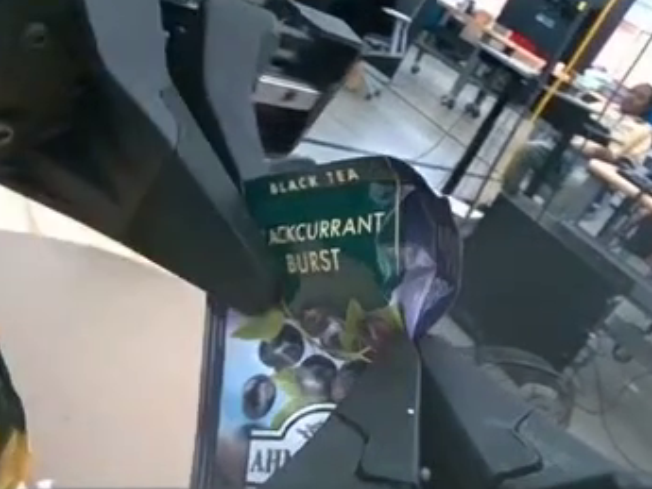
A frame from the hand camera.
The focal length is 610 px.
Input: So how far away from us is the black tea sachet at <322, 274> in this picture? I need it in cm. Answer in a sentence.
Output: Looking through the camera, the black tea sachet at <322, 274> is about 12.5cm away.
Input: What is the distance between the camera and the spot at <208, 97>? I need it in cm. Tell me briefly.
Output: The camera is separated from the spot at <208, 97> by 15.0cm.
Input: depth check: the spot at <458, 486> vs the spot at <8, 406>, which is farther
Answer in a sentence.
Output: Seen from the camera, of the spot at <458, 486> and the spot at <8, 406> the further one is the spot at <8, 406>.
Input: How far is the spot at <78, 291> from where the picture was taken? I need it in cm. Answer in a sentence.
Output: The estimated depth of the spot at <78, 291> from the camera is 41.7cm.
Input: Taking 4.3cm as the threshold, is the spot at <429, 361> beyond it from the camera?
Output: yes
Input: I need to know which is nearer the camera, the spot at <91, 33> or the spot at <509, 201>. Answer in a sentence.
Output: Of the spot at <91, 33> and the spot at <509, 201>, the shallower in depth is the spot at <91, 33>.
